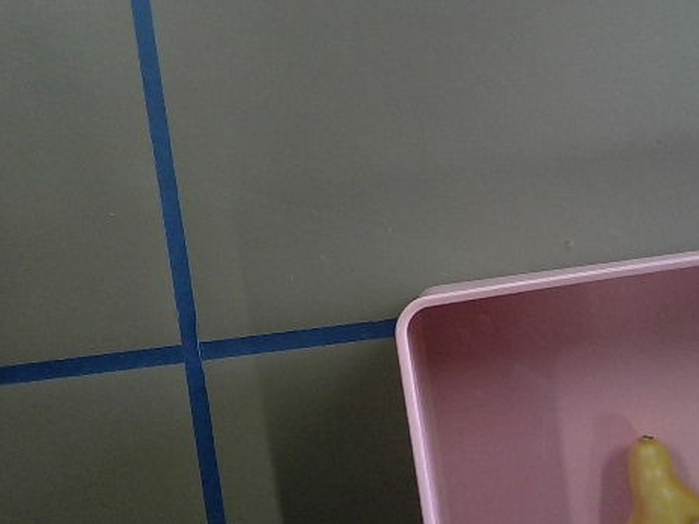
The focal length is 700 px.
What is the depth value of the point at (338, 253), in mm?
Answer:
Approximately 373 millimetres.
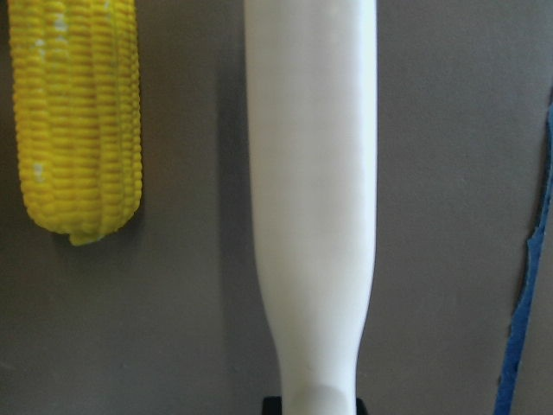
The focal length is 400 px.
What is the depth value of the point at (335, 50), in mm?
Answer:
Approximately 110 millimetres.
